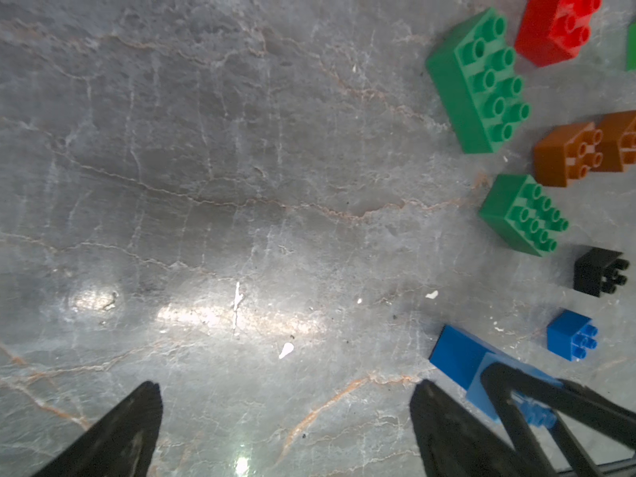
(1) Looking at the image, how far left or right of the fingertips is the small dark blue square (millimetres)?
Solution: right by 272mm
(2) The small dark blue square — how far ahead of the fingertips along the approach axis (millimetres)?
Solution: about 125mm
